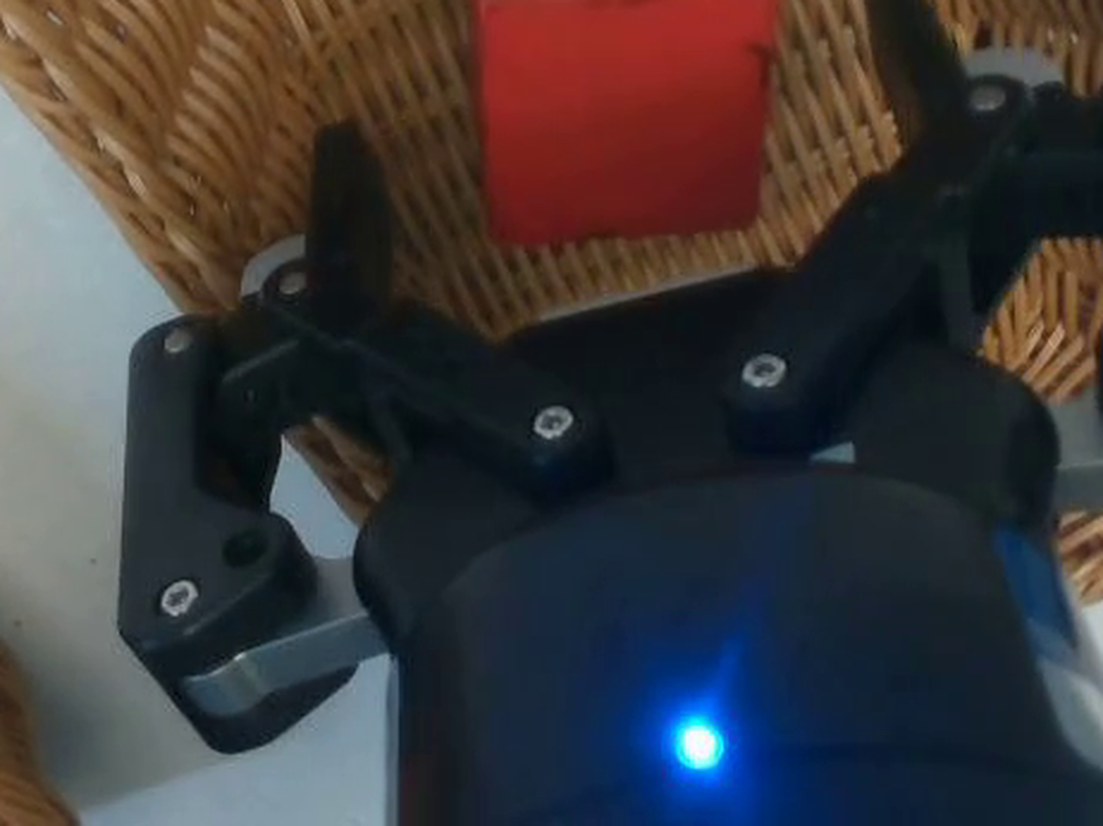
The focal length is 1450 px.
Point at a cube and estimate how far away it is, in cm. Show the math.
Pixel: (619, 53)
Endpoints: (473, 64), (776, 43)
Apparent span = sqrt((776 - 473)^2 + (64 - 43)^2) = 304 px
Real span: about 4.9 cm
Depth = focal length * real span / apparent span = 1450 * 4.9 / 304 = 23.4 cm
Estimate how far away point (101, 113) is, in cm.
24.2
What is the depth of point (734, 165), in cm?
25.1
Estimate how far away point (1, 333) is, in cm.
35.2
